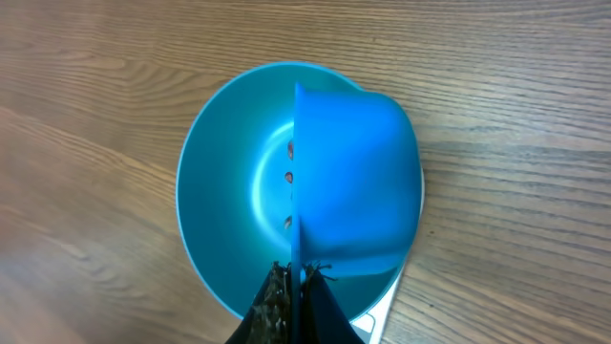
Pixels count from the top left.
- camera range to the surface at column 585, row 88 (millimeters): 207
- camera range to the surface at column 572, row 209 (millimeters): 209
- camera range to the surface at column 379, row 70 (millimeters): 267
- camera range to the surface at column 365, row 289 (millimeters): 178
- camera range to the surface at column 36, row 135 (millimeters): 510
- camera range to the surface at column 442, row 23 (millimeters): 246
